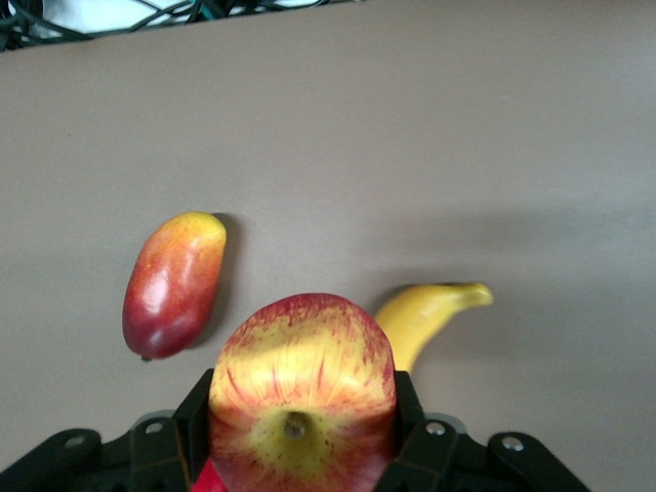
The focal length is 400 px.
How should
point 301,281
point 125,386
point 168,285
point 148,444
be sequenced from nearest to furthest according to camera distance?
point 148,444, point 168,285, point 301,281, point 125,386

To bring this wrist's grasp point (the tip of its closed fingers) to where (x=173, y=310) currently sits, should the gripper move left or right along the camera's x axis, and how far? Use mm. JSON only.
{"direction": "left", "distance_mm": 103}

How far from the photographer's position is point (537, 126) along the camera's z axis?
300 millimetres

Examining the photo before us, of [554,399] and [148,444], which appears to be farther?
[554,399]

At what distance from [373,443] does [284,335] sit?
0.044 m

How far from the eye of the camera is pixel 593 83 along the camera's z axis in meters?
0.294

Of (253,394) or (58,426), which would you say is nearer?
(253,394)

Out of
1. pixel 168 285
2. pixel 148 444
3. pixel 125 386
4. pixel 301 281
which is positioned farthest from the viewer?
pixel 125 386

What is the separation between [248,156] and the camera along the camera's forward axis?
329mm

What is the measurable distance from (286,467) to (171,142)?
29.3cm

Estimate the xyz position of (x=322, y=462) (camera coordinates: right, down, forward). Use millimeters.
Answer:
(-3, 68, 126)

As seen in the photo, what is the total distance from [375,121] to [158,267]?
198 millimetres

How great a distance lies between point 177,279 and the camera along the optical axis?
285 mm

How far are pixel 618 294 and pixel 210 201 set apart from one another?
327 millimetres

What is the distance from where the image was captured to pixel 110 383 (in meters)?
0.349

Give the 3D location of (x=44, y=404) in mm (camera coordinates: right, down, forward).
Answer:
(-260, 140, 357)

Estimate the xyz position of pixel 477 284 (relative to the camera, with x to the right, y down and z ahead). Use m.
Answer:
(0.106, 0.025, 0.289)

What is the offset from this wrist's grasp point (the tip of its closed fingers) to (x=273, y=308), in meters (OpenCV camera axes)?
(-0.012, -0.040, -0.012)

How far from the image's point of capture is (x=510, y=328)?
0.304 m

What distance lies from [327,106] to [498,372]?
250 millimetres

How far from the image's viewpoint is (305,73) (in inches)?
12.68

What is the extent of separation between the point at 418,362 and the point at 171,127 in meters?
0.283

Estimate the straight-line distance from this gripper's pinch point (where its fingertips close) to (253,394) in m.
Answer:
0.048

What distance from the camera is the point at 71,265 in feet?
1.154

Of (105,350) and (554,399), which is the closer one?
(554,399)

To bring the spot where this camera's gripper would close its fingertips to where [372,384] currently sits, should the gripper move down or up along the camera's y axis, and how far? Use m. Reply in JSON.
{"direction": "up", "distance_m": 0.020}

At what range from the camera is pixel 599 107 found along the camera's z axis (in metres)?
0.294
